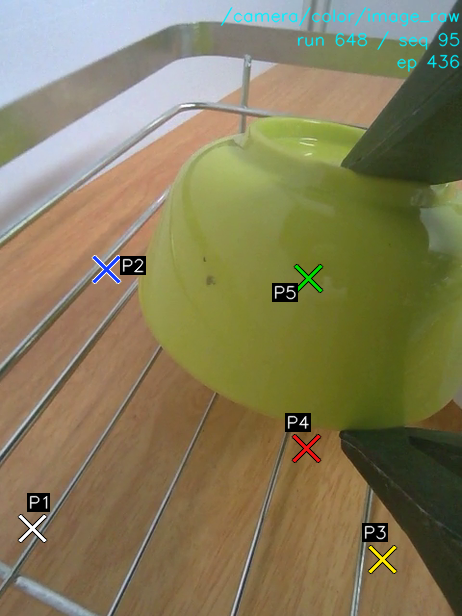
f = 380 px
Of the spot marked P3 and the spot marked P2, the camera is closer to the spot marked P3.
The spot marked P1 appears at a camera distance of 5 inches.
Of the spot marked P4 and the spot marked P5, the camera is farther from the spot marked P4.
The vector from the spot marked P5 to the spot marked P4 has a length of 4 inches.
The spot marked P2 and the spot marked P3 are 8 inches apart.
